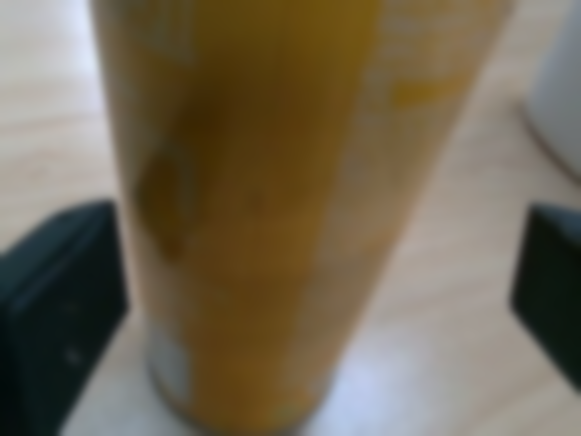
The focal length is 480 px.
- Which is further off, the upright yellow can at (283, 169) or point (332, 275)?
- Looks like point (332, 275).
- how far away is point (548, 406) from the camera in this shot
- Approximately 7 in.
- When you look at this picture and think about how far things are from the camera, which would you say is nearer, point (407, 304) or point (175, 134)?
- That's point (175, 134).
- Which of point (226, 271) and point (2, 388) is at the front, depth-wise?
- I'd say point (2, 388).
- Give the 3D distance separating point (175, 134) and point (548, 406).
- It comes to 7 in.
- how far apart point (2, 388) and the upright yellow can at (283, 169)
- Around 2 in, point to point.
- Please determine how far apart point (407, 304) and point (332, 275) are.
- Close to 4 in.
